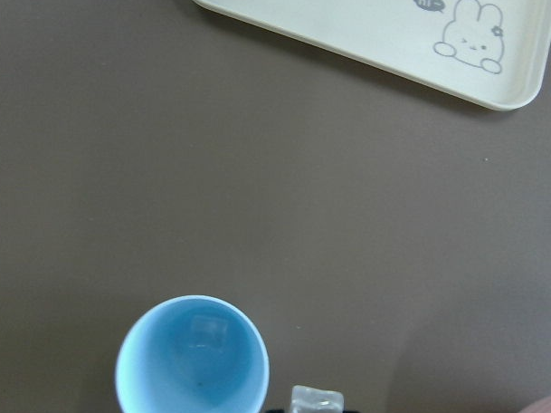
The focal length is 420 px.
Quick check: how far is the point at column 146, row 135 from the point at column 208, row 152? Measure in cm. Digits only.
=> 5
Please report the distance between the lens and the point at column 342, row 202. Measure in cm. Digits only.
=> 32
Under 80 cm from the camera, the point at column 208, row 152?
=> yes
